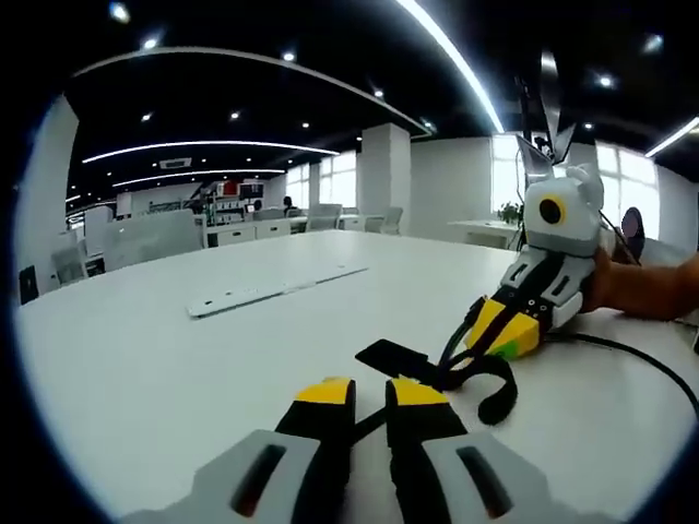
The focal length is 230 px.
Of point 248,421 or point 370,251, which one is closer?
point 248,421

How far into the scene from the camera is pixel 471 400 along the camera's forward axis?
0.116m

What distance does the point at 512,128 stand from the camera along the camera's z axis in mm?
3276

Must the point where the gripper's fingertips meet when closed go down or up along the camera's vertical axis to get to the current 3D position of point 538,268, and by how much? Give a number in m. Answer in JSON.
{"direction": "up", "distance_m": 0.052}

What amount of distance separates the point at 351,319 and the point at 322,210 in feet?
8.073

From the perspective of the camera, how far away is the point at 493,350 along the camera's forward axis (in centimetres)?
13.7

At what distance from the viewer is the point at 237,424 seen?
0.094 metres

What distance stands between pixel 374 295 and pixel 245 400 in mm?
206

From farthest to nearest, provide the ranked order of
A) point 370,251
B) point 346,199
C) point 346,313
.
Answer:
point 346,199, point 370,251, point 346,313

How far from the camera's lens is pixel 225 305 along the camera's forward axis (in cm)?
24.9

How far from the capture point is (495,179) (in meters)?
4.011

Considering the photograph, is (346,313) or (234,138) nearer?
(346,313)

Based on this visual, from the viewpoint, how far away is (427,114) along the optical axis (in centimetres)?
360.7

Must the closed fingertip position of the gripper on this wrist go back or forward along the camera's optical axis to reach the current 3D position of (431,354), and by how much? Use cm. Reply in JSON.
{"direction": "forward", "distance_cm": 4.4}

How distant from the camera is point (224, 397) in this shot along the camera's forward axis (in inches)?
4.39

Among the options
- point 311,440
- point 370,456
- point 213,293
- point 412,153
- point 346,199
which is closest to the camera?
point 311,440

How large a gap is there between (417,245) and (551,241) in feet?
1.771

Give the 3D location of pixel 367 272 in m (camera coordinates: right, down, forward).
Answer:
(0.003, 0.005, 0.404)

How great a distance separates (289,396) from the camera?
12.3cm

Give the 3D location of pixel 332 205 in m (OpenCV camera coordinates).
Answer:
(-0.386, -0.745, 2.615)

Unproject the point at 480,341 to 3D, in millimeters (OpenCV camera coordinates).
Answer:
(85, 53, 152)

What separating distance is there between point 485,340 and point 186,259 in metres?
0.746

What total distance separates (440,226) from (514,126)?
9.563 ft

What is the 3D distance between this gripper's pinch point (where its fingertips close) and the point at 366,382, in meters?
0.028

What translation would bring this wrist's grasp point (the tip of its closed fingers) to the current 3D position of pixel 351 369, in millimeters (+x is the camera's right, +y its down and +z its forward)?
(-8, 20, 29)

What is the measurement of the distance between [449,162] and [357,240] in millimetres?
4953
